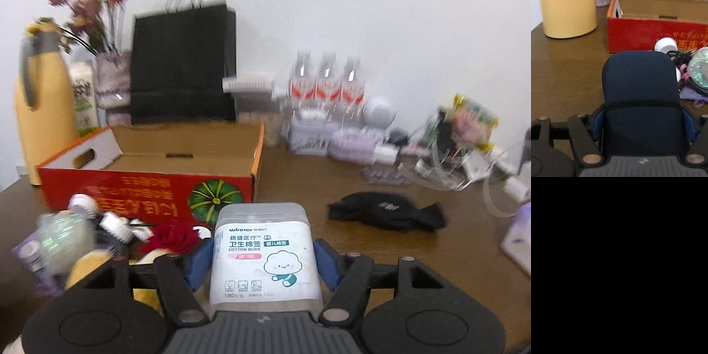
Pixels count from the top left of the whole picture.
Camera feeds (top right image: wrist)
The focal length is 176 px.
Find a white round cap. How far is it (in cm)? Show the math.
Position in the image: (665, 44)
Edges: (653, 48), (676, 42)
Span in pixels = √((676 - 653)² + (48 - 42)²) = 24 px
True span ≈ 4.1 cm
Distance from the camera = focal length × true span / span in pixels = 176 × 4.1 / 24 = 30.1 cm
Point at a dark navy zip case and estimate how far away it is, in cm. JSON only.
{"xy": [640, 98], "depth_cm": 12.5}
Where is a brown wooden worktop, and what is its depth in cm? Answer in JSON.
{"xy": [549, 74], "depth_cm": 26.3}
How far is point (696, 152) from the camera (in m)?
0.065
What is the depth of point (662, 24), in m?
0.293
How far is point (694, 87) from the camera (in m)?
0.250
